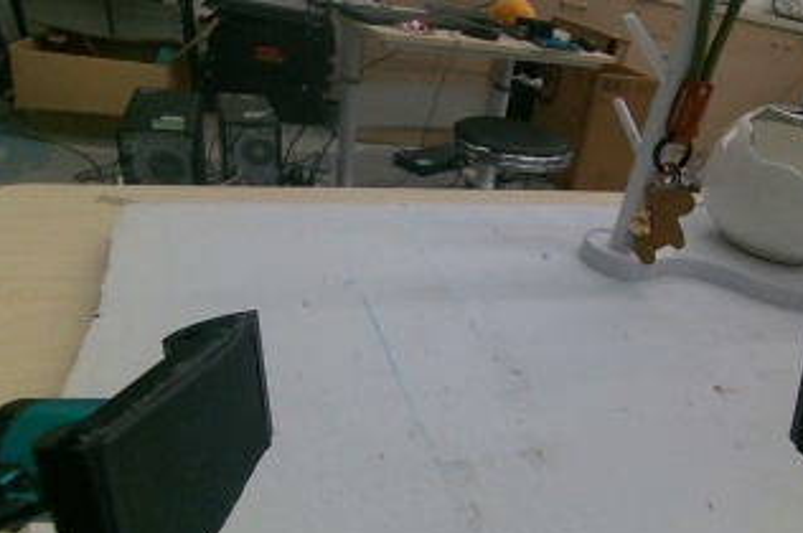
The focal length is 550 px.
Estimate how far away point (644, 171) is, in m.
0.387
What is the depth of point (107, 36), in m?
2.524
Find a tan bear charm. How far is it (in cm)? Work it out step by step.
Location: (667, 201)
Edge pixels: (635, 218), (681, 230)
Size in pixels = √((681 - 635)² + (230 - 218)²) = 48 px
True size ≈ 3.3 cm
Distance = focal length × true size / size in pixels = 550 × 3.3 / 48 = 37.8 cm
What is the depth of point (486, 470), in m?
0.235
